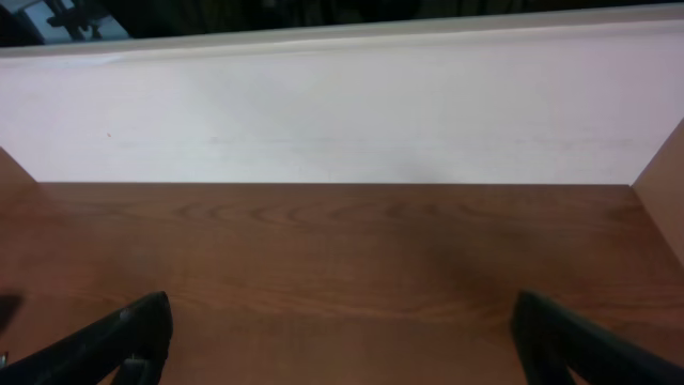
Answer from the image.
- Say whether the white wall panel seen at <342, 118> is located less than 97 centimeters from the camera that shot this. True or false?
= True
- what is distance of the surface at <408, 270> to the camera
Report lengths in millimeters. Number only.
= 710
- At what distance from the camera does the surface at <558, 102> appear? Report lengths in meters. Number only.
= 0.664
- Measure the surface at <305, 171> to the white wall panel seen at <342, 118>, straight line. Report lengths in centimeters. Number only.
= 19.3
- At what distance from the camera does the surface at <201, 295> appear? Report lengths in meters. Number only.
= 0.721
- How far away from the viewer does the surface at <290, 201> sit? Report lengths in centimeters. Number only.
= 87.9
